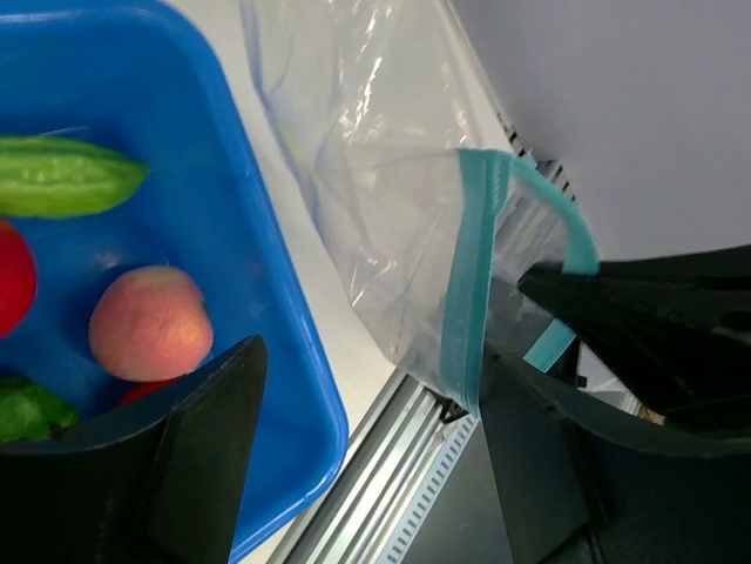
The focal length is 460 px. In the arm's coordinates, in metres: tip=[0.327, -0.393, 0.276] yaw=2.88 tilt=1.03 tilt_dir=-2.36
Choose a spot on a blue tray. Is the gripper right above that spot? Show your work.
Blue tray: at (119, 75)
Where the gripper would land: (186, 308)
Gap right in the image ≈ -0.038 m
Gap up in the image ≈ 0.136 m
Image right, in the arm's axes = (cos(yaw), sin(yaw)) = (cos(2.88), sin(2.88)) = (-0.966, 0.259)
Image up, in the arm's axes = (-sin(yaw), cos(yaw)) = (-0.259, -0.966)
Move = gap right × image right + gap up × image up = -0.038 × (-0.966, 0.259) + 0.136 × (-0.259, -0.966) = (0.001, -0.141) m
Goal = tip + move = (0.327, -0.393) + (0.001, -0.141) = (0.328, -0.534) m
Length of the move = √(0.001² + (-0.141)²) = 0.141 m
Lined up (within 0.02 m)? 0.141 ≥ 0.02, so no
